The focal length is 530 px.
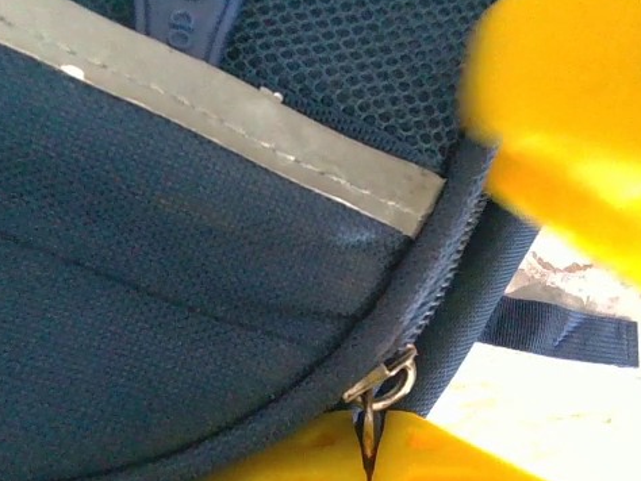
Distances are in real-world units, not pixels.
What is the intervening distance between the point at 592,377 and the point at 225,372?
0.233 meters

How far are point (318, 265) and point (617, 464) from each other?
25.8 centimetres

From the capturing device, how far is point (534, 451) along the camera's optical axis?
0.236 meters

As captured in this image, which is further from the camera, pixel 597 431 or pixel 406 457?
pixel 597 431

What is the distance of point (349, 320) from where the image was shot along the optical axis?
0.259ft

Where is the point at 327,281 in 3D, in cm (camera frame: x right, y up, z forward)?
(0.1, -0.6, 7.8)

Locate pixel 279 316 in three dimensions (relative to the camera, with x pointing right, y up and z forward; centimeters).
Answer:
(-0.6, -1.1, 8.0)

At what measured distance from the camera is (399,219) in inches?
3.06

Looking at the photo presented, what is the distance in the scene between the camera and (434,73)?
0.081 meters

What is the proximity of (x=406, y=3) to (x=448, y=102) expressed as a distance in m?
0.017

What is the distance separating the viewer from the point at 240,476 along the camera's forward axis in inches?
2.69

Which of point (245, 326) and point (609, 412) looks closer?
point (245, 326)

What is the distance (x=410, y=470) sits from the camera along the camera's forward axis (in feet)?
0.225

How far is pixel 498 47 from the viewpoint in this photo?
6.1cm

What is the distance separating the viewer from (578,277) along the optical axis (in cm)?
25.1

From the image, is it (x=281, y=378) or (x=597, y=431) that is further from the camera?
(x=597, y=431)

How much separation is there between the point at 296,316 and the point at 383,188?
2.3 cm

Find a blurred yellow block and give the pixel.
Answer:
(622,100)
